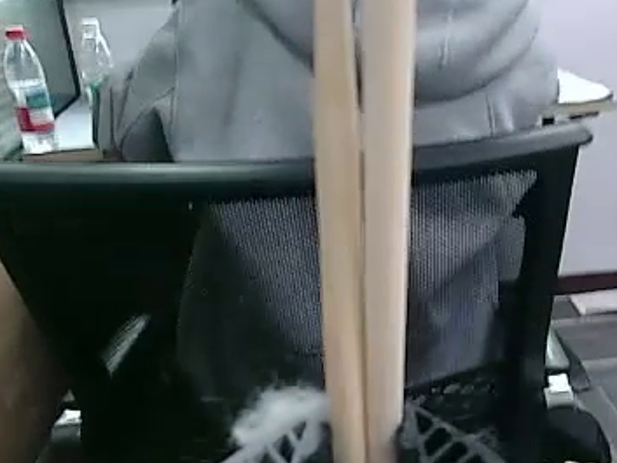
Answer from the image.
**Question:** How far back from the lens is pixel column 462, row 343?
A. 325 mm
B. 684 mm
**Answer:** B

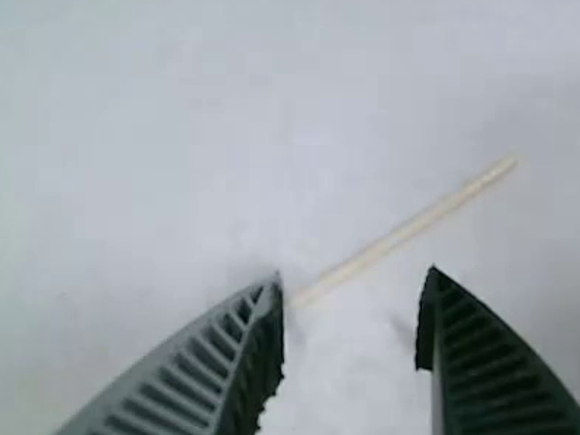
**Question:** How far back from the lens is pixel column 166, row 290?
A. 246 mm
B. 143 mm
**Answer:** A

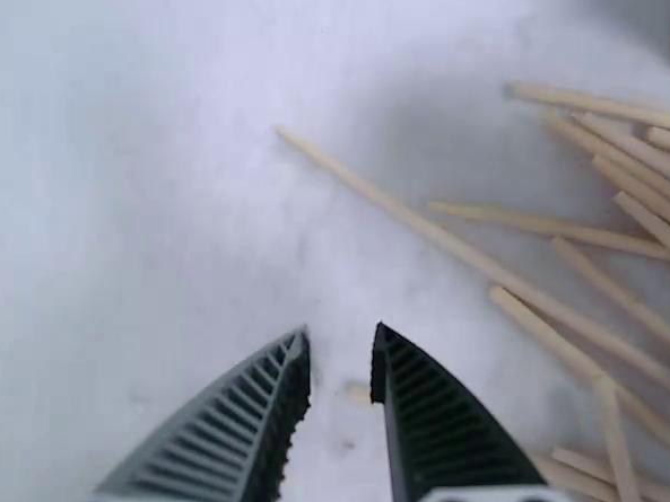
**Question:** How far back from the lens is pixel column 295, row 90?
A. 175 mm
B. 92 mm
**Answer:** A

